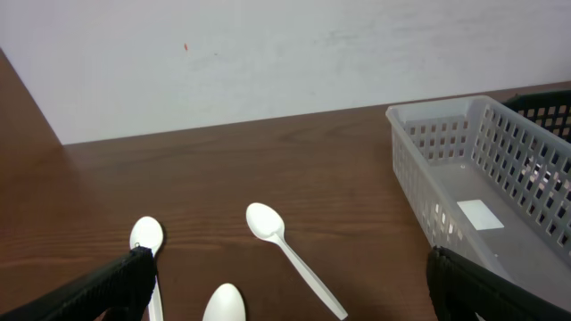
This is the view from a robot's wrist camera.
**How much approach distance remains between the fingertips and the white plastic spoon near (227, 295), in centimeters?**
11.2 cm

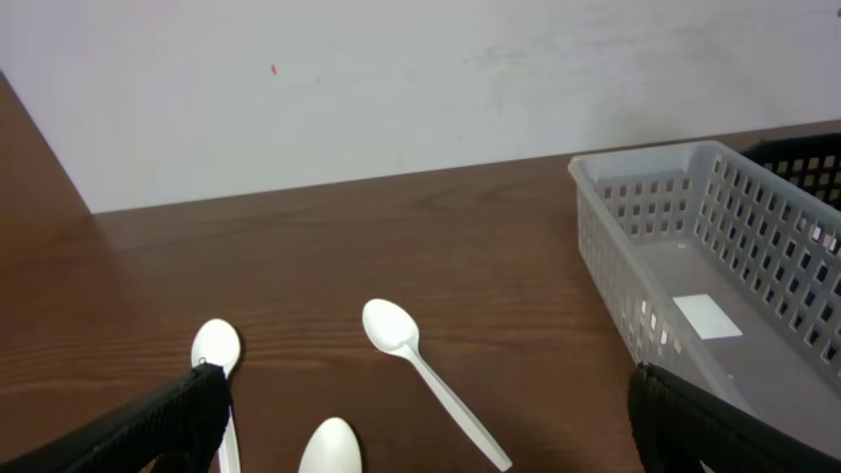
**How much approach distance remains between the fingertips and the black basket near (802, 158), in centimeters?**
27.0 cm

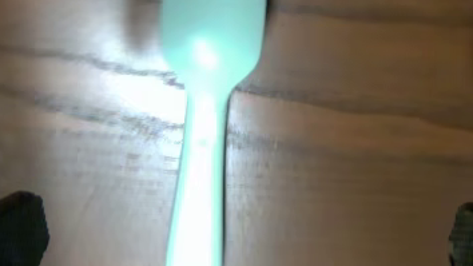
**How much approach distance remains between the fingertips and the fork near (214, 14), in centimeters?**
2.9 cm

